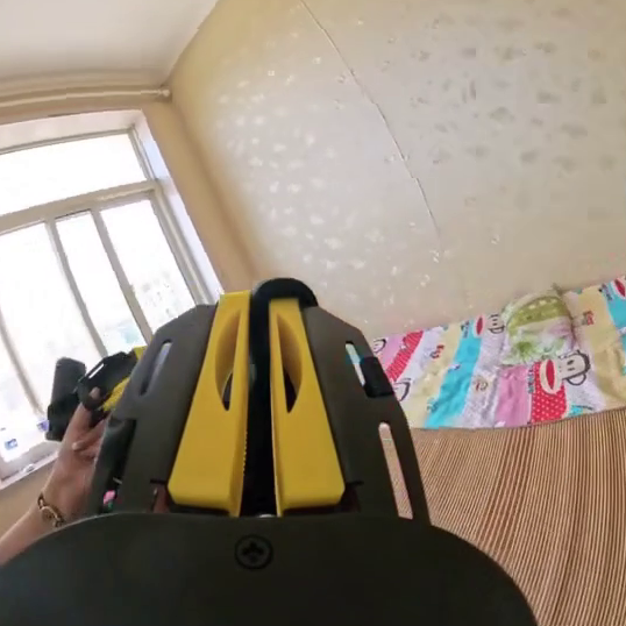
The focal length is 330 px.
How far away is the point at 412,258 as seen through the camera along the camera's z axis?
1.634m

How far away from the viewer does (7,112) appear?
3.893 feet

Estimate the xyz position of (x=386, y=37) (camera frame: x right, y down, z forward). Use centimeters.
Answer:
(41.2, -126.4, 120.6)

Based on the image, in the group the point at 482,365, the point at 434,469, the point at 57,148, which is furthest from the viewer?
the point at 57,148

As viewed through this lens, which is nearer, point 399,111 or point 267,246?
point 399,111

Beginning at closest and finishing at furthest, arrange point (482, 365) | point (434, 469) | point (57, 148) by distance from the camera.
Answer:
point (434, 469), point (482, 365), point (57, 148)

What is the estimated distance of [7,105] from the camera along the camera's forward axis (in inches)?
45.91

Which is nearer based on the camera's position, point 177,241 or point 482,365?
point 482,365

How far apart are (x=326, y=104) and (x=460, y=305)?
122.9cm

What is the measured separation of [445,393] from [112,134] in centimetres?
273.2

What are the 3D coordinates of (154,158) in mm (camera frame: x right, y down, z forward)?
(-1150, -1161, 2074)

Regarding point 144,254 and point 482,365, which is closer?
point 482,365

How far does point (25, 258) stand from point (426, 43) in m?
2.427

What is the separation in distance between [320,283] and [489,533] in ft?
5.397

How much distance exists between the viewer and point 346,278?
1910 mm

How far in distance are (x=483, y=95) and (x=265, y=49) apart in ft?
4.090

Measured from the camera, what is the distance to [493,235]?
1.364m

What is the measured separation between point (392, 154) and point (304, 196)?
59.5cm

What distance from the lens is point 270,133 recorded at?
1804 mm

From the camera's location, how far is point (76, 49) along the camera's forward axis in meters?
1.291

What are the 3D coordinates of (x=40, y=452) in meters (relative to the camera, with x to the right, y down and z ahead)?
(-1.372, 0.756, 1.213)

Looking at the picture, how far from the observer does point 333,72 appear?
1.427 m

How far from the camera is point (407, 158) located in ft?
4.749
